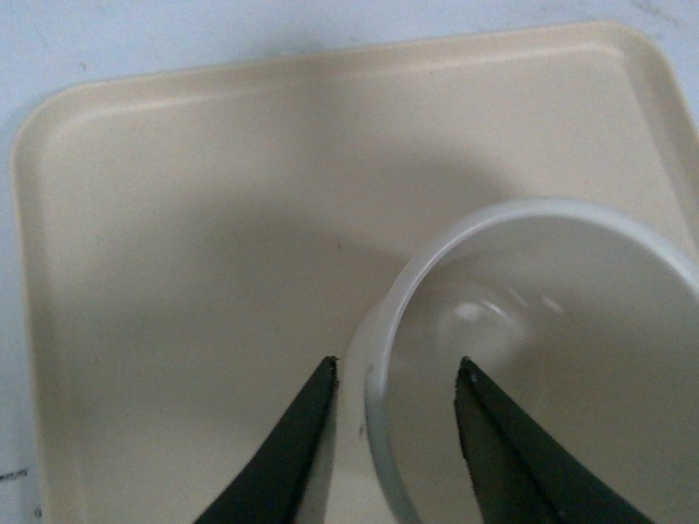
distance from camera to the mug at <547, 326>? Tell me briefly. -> About 166 millimeters from the camera.
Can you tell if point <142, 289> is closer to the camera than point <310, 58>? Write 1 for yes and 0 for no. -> 1
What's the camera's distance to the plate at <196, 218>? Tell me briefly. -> Looks like 179 millimeters.
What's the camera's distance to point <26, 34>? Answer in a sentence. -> I'd say 190 millimeters.
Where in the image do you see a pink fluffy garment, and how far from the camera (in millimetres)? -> I can't tell, because I don't see any pink fluffy garment.
